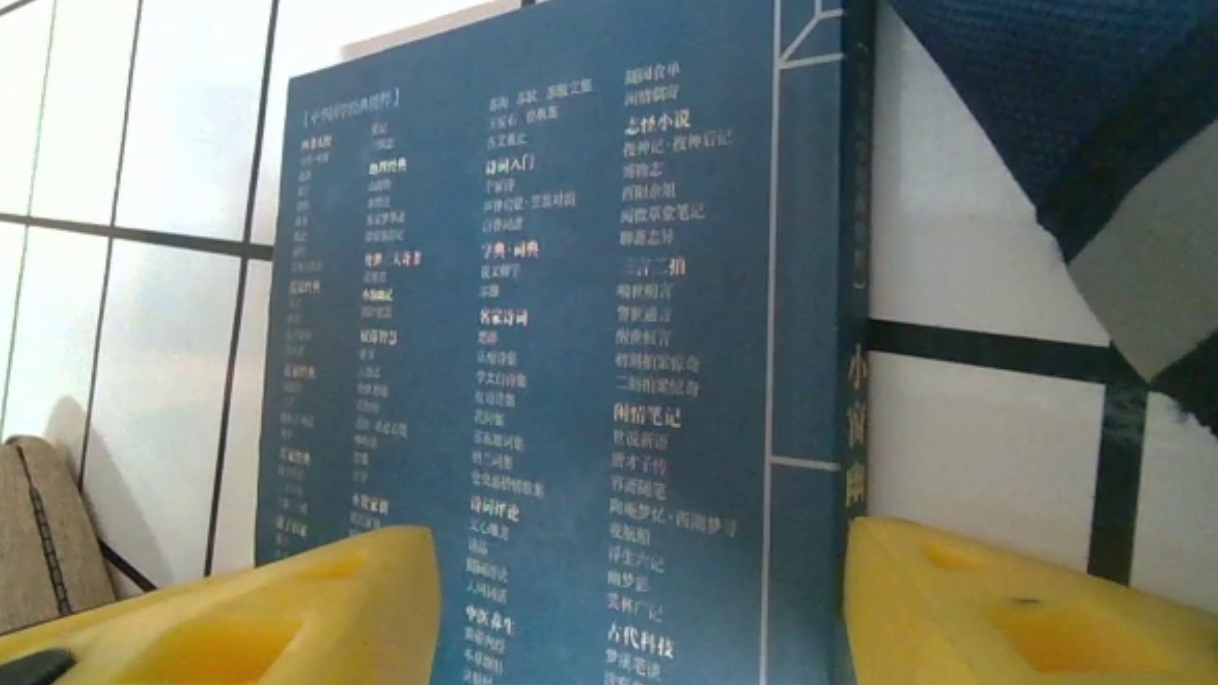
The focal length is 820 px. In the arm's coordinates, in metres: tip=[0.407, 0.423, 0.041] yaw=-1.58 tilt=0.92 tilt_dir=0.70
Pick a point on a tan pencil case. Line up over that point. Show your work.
Tan pencil case: pixel (21, 540)
Spot straight below the gripper: (703, 550)
Gap right in the image: about -0.236 m
Gap up in the image: about -0.016 m
Image right, in the arm's axes = (cos(yaw), sin(yaw)) = (cos(-1.58), sin(-1.58)) = (-0.009, -1.000)
Image up, in the arm's axes = (-sin(yaw), cos(yaw)) = (1.000, -0.009)
Move = gap right * image right + gap up * image up = -0.236 * (-0.009, -1.000) + (-0.016) * (1.000, -0.009) = (-0.014, 0.236) m
Goal = tip + move = (0.407, 0.423) + (-0.014, 0.236) = (0.393, 0.659) m
Length of the move = sqrt((-0.014)^2 + 0.236^2) = 0.236 m
Lined up to begin with (within 0.02 m)? 0.236 >= 0.02, so no
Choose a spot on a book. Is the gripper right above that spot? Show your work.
Book: pixel (563, 318)
Spot straight below the gripper: (703, 550)
Gap right in the image: about -0.022 m
Gap up in the image: about 0.031 m
Image right, in the arm's axes = (cos(yaw), sin(yaw)) = (cos(-1.58), sin(-1.58)) = (-0.009, -1.000)
Image up, in the arm's axes = (-sin(yaw), cos(yaw)) = (1.000, -0.009)
Move = gap right * image right + gap up * image up = -0.022 * (-0.009, -1.000) + 0.031 * (1.000, -0.009) = (0.031, 0.022) m
Goal = tip + move = (0.407, 0.423) + (0.031, 0.022) = (0.438, 0.445) m
Length of the move = sqrt(0.031^2 + 0.022^2) = 0.038 m
Lined up (within 0.02 m)? 0.038 >= 0.02, so no
